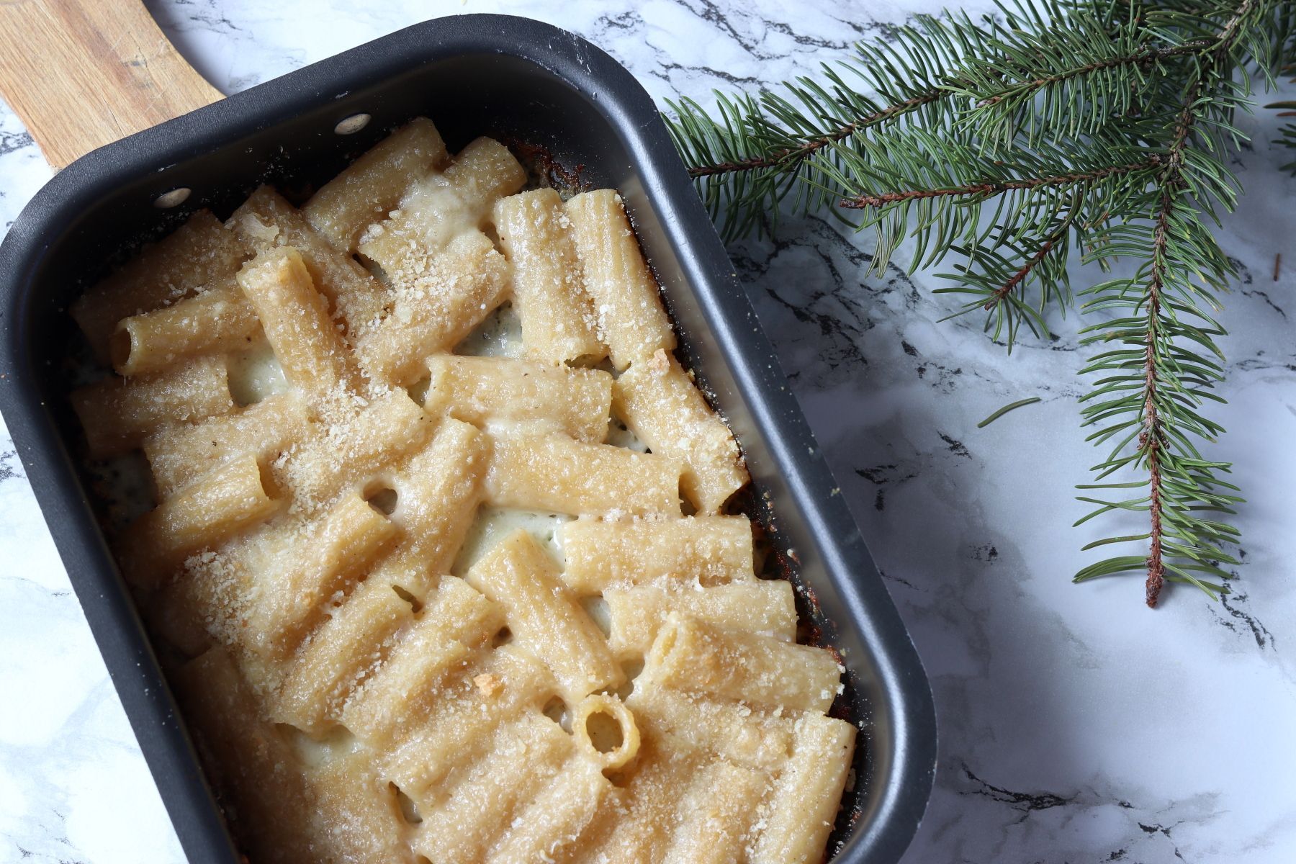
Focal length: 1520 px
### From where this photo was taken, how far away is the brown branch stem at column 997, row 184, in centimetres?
approx. 39.3 centimetres

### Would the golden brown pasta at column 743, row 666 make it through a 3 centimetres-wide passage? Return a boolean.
true

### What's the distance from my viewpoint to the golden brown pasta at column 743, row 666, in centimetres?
approx. 37.8 centimetres

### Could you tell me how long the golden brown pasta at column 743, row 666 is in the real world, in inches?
approx. 1.9 inches

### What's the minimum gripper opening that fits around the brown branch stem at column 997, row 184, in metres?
approx. 0.003 metres

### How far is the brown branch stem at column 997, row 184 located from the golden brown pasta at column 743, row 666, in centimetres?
approx. 14.0 centimetres

